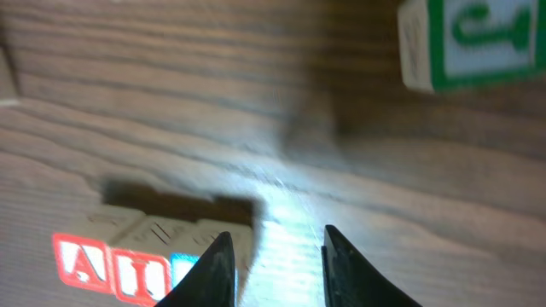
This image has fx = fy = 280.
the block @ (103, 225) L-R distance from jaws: Left by 8.3 cm.
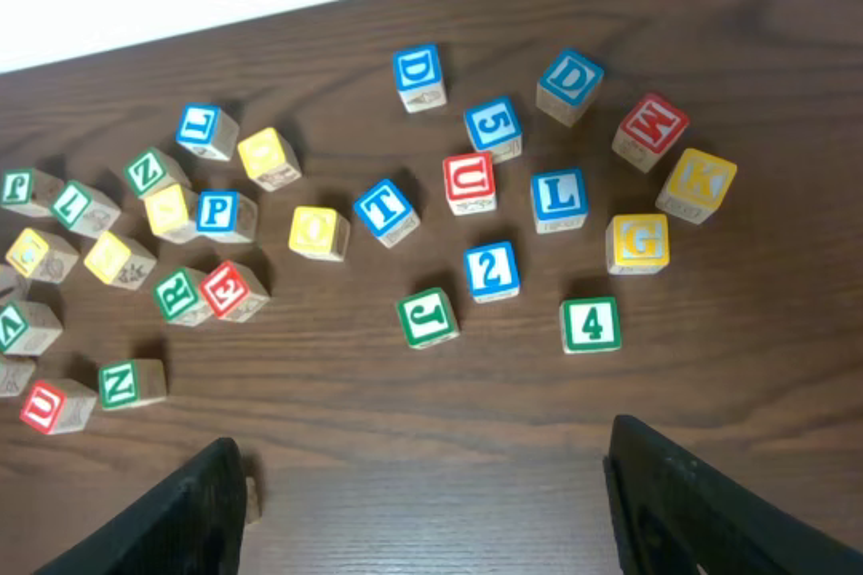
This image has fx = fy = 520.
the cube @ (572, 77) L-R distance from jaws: Right by 10.1 cm.
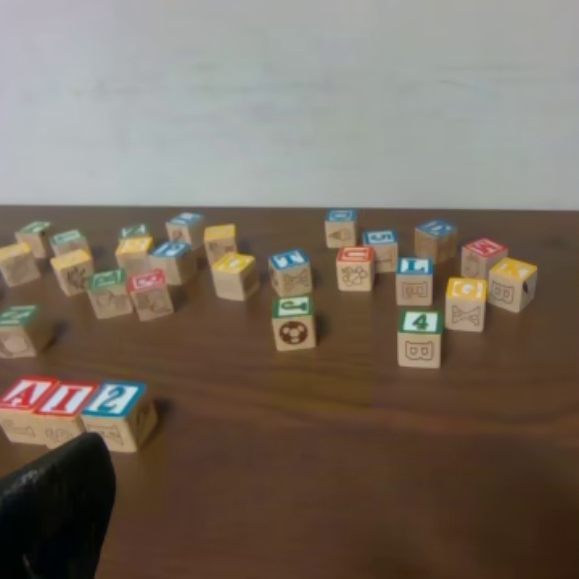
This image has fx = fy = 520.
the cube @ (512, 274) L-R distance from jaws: Right by 11.5 cm.
